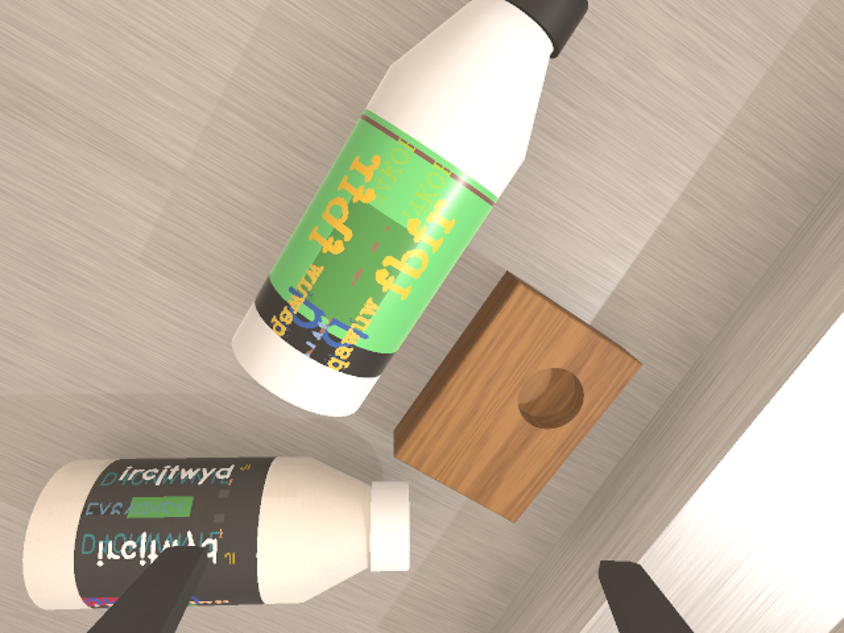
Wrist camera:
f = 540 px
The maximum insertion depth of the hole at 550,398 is 0.9 cm.
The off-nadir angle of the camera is 17°.
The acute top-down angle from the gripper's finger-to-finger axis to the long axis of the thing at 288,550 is 2°.
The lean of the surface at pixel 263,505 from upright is 36°.
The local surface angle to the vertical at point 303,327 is 74°.
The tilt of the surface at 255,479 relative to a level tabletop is 77°.
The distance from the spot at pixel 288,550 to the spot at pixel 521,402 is 9.3 cm.
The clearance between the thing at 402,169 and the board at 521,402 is 2.2 cm.
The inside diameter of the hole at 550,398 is 2.3 cm.
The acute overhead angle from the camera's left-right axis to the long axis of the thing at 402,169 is 57°.
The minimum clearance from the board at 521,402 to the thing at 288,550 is 0.6 cm.
